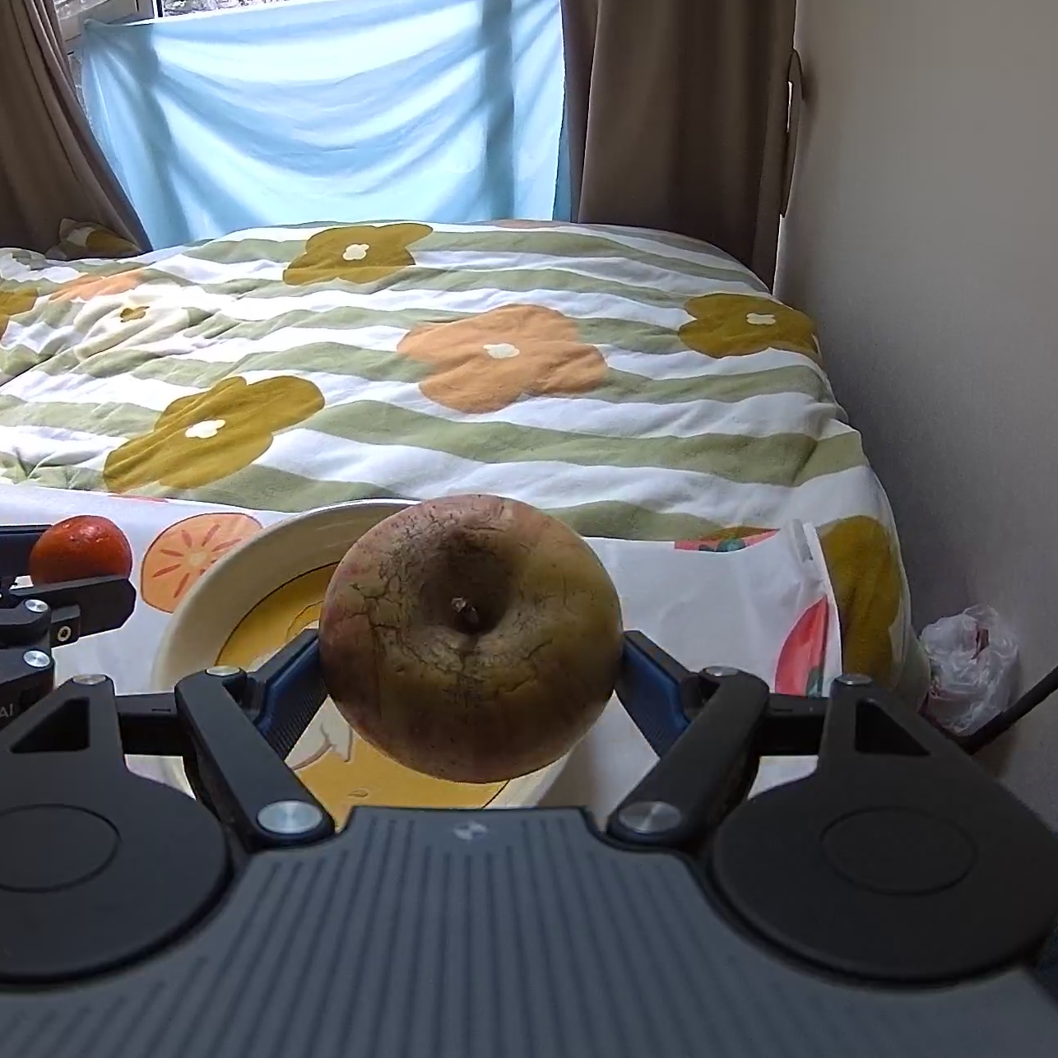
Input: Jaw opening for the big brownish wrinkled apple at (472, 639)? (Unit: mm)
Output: about 59 millimeters
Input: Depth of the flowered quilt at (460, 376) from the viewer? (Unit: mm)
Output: about 786 millimeters
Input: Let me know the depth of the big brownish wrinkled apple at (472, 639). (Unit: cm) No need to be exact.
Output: about 11 centimeters
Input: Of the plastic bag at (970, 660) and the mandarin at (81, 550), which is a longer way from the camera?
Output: the plastic bag
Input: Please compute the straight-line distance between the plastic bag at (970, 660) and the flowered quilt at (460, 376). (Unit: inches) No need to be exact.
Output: about 29 inches
